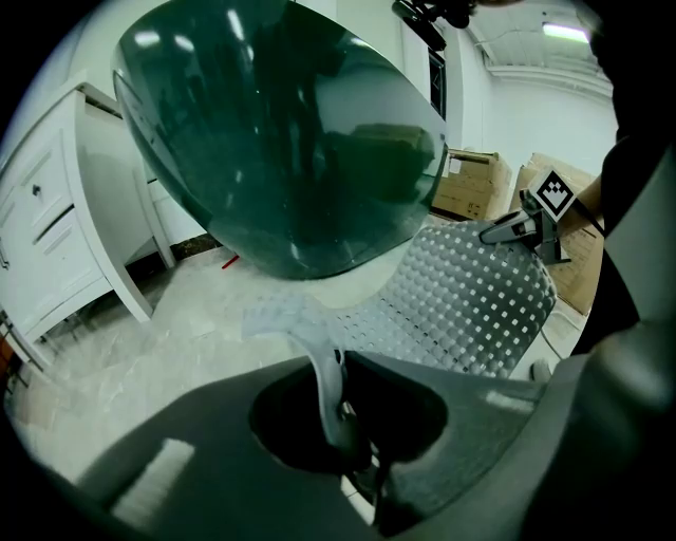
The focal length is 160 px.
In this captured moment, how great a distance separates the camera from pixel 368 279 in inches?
19.78

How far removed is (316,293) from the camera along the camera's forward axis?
0.453 metres

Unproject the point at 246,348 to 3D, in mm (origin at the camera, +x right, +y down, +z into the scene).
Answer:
(-206, 169, 304)

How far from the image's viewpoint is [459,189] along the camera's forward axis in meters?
0.989

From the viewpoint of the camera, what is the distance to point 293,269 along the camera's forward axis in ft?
1.528

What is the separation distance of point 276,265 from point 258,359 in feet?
0.856

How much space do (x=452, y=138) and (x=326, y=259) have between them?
7.123 feet

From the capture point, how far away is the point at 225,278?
538 millimetres

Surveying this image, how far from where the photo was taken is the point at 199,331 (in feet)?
1.086

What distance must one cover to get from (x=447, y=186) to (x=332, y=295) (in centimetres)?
134.3

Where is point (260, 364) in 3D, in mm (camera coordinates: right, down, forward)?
(-158, 184, 272)

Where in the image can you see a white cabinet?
(53, 222)

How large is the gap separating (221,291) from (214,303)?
6.5cm

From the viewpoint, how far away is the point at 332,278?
1.687 feet

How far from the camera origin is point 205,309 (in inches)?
15.68

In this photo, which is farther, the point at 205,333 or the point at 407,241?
the point at 407,241

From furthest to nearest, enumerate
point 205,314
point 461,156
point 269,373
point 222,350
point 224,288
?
point 461,156, point 224,288, point 205,314, point 222,350, point 269,373

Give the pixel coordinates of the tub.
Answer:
[285,137]

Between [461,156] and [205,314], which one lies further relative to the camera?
[461,156]
